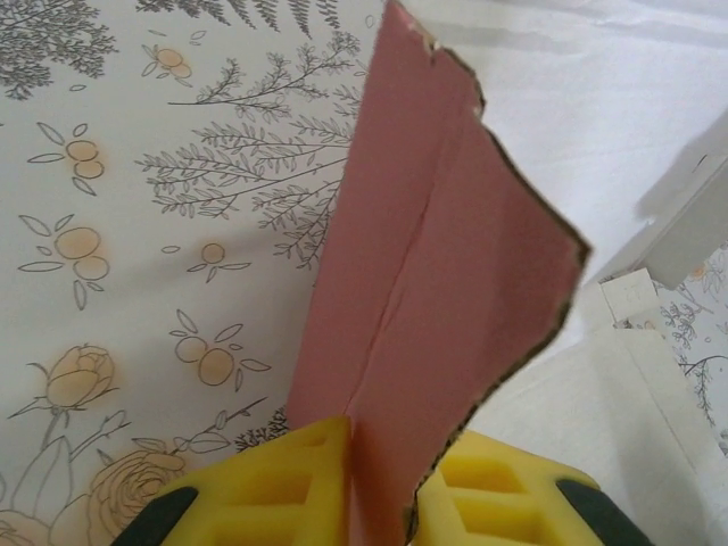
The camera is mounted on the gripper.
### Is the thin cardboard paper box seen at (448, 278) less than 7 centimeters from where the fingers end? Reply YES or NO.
YES

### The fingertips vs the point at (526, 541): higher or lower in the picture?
higher

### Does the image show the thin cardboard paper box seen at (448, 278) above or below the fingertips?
above

